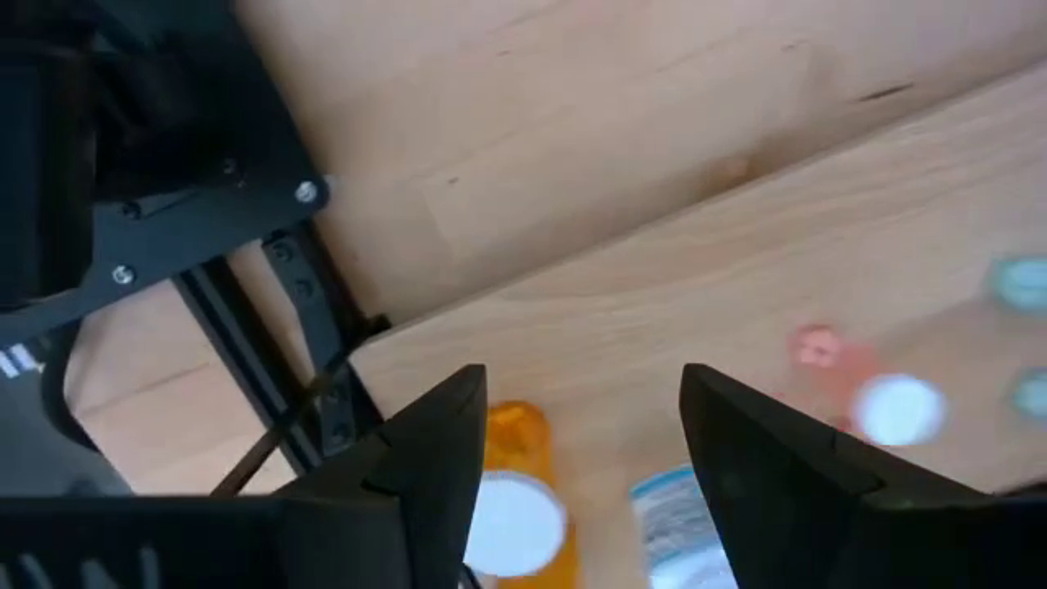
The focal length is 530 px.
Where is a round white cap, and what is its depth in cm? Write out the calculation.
Pixel: (900, 408)
Edges: (899, 375), (899, 445)
Size in pixels = 445 - 375 = 70 px
Real size ~ 2.6 cm
Depth = focal length * real size / size in pixels = 530 * 2.6 / 70 = 19.7 cm
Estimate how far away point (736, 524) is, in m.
0.084
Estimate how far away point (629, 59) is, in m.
0.249
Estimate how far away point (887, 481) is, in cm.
6.1
